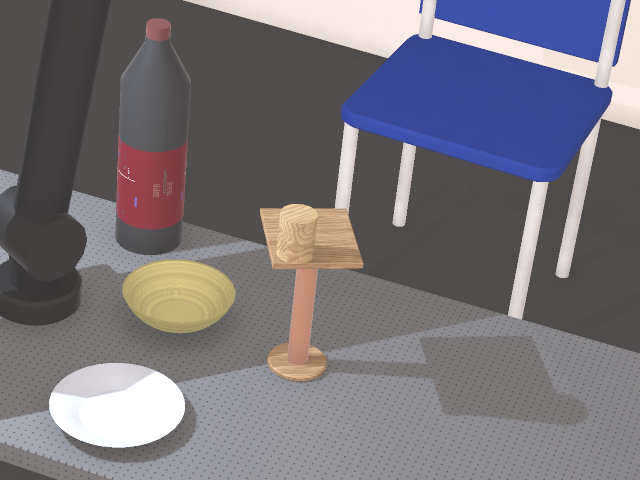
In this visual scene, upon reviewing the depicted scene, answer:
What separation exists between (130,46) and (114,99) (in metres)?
0.29

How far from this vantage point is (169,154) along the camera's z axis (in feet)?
7.01

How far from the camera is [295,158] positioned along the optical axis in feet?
13.01

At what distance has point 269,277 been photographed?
7.200 feet

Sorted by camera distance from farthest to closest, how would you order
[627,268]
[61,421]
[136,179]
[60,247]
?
[627,268]
[136,179]
[60,247]
[61,421]

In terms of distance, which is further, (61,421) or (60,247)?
(60,247)

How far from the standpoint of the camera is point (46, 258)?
2.02m

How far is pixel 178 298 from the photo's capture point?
2.13 meters

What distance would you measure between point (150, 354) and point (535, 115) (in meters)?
1.43

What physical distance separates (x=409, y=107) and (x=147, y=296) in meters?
1.24

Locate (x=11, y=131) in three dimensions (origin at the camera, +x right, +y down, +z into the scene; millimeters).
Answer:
(-716, -252, 3945)

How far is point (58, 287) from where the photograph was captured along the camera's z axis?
6.793 feet

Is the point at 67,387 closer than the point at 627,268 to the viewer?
Yes

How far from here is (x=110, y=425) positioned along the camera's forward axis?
1.91m

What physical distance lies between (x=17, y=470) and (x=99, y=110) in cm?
131.7

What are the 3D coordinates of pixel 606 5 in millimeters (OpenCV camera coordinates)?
(560, -458, 3321)

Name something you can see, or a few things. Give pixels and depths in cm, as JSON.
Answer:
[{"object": "bottle", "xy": [152, 146], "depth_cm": 212.4}, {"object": "bowl", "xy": [178, 295], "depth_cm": 213.2}]

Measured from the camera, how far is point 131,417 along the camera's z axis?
1.92 m
